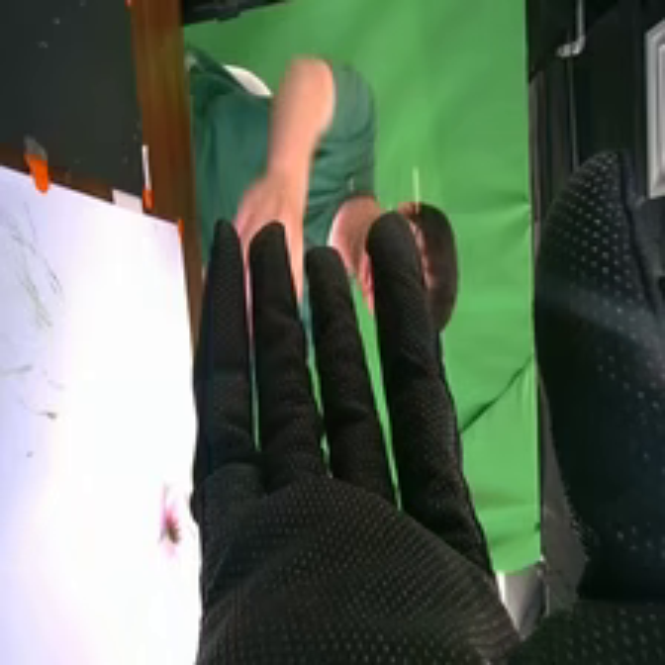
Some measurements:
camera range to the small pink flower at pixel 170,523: 0.327 m
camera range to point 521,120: 1.411 m
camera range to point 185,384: 0.387 m
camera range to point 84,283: 0.245 m
